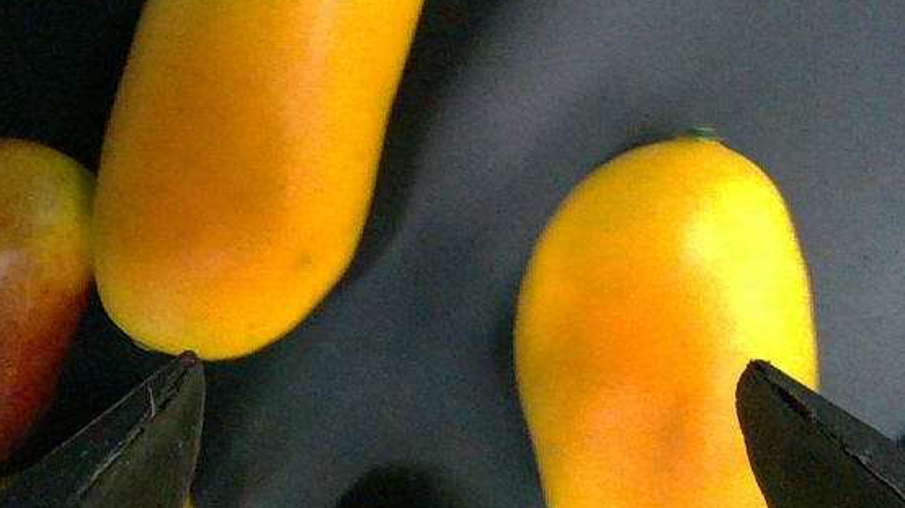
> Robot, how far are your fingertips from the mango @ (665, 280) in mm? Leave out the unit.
45
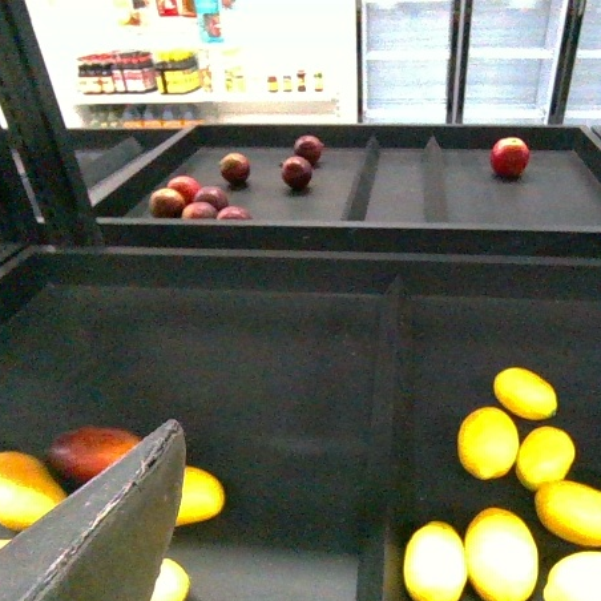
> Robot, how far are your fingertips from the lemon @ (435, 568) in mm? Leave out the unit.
417
